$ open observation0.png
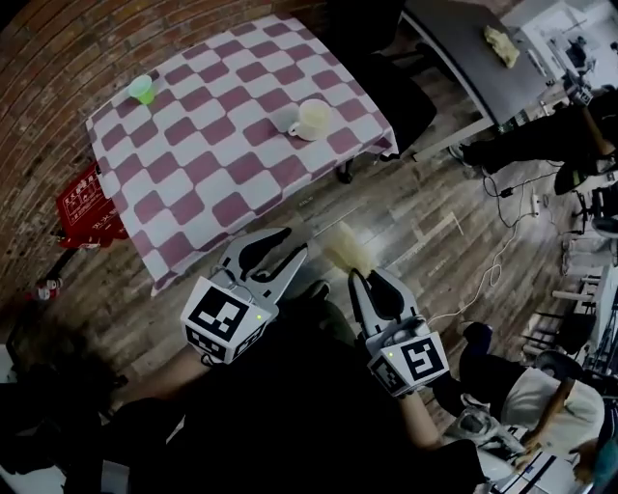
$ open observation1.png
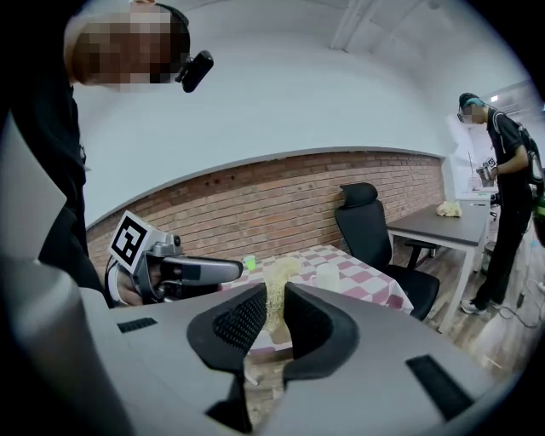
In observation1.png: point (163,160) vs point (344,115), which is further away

Point (344,115)

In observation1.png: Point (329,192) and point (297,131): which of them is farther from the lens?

Point (329,192)

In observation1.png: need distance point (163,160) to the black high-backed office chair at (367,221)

Roughly 59.5 inches

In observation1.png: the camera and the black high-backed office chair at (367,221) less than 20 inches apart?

No

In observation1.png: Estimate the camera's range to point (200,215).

Roughly 34.5 inches

